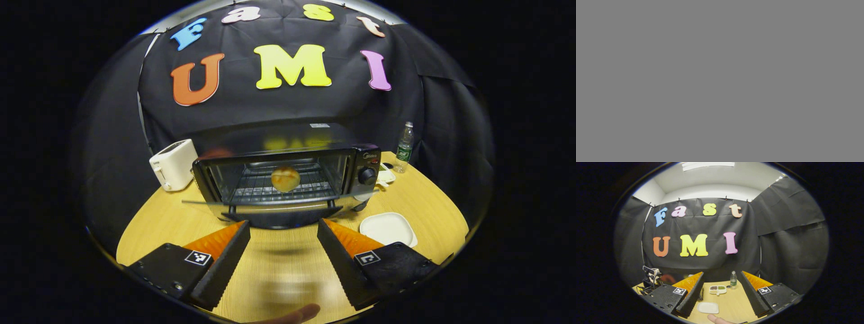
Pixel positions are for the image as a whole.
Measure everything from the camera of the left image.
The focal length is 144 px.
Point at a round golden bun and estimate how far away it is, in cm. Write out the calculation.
Location: (285, 179)
Edge pixels: (270, 179), (300, 179)
Apparent size = 300 - 270 = 30 px
Physical size ≈ 6.8 cm
Distance = focal length * physical size / apparent size = 144 * 6.8 / 30 = 32.6 cm
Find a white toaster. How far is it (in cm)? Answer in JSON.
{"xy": [173, 164], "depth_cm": 38.9}
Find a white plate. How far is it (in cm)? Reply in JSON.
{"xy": [387, 228], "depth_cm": 24.2}
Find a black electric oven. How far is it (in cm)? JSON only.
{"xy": [366, 157], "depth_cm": 21.5}
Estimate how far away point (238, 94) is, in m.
0.532
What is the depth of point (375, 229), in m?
0.253
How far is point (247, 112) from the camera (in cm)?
56.7
